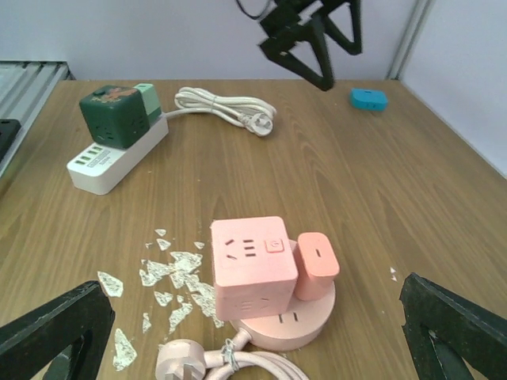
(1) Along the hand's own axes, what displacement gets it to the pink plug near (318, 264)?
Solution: right: 2.0 inches, down: 3.5 inches, forward: 4.9 inches
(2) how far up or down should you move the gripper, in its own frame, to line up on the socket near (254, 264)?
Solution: down: 2.9 inches
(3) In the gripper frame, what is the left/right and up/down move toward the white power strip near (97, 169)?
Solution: left: 7.3 inches, down: 2.6 inches
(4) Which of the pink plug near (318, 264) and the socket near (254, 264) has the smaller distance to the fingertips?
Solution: the socket
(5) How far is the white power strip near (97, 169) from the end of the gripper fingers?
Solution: ~13.0 inches
